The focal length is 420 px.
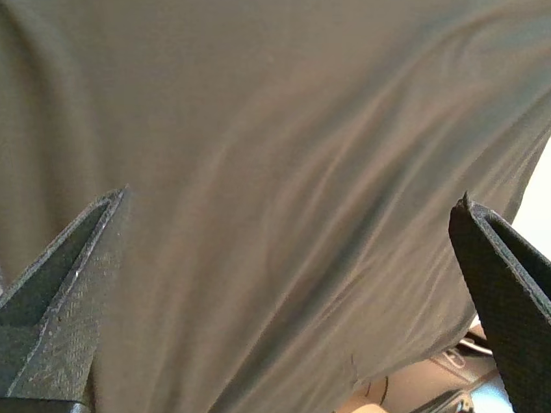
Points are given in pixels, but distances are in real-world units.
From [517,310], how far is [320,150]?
0.614 feet

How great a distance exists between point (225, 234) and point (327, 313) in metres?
0.120

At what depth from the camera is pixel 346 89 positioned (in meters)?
0.257

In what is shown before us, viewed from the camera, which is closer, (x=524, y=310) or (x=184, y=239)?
(x=524, y=310)

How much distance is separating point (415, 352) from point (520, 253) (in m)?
0.393

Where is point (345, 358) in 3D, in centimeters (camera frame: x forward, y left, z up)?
(36.0, -6.0, -13.1)

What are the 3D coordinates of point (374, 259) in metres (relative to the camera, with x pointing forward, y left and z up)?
(0.319, -0.074, -0.040)

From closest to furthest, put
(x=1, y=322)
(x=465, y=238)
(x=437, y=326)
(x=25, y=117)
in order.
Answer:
1. (x=1, y=322)
2. (x=465, y=238)
3. (x=25, y=117)
4. (x=437, y=326)

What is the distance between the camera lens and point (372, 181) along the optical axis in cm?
29.4

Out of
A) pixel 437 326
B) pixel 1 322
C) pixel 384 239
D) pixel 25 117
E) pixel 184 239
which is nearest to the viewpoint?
pixel 1 322

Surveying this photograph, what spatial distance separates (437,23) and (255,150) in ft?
0.501

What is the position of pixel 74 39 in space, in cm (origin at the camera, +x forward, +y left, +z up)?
(15.5, 7.5, 6.2)

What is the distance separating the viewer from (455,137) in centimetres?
32.9

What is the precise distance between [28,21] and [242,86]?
0.098 m

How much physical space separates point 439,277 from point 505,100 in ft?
0.527

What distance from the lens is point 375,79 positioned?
0.266m

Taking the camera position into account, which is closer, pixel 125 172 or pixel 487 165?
pixel 125 172

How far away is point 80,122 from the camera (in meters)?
0.163

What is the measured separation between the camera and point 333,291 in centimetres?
29.6

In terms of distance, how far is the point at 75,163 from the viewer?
165 millimetres

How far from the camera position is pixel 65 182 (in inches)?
6.45

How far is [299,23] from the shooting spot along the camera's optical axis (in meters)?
0.230

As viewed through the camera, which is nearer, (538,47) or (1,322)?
(1,322)
